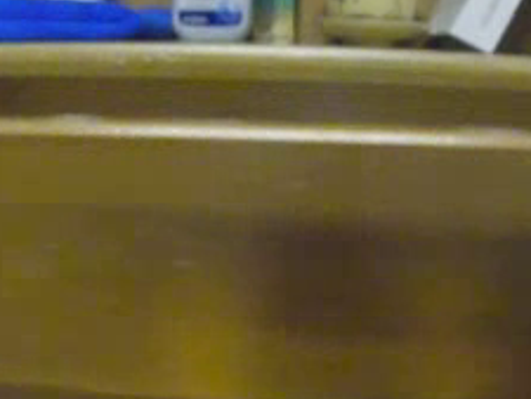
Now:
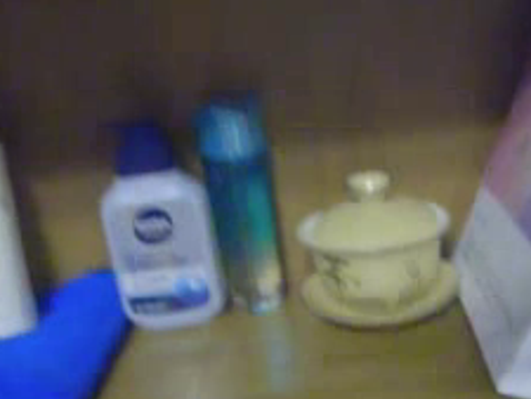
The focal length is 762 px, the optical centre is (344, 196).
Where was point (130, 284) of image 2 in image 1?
[184, 0]
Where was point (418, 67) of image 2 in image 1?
out of view
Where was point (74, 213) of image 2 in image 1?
out of view
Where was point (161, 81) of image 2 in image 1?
out of view
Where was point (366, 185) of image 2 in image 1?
out of view
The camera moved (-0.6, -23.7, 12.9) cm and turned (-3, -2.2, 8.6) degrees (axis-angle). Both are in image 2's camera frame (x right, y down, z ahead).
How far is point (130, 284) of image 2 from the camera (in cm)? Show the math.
Same point in image 1: (184, 0)
Lens distortion: too large to triangulate
Depth: about 41.7 cm
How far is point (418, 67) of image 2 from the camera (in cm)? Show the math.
Same point in image 1: out of view, so can't triangulate
Depth: about 43.8 cm
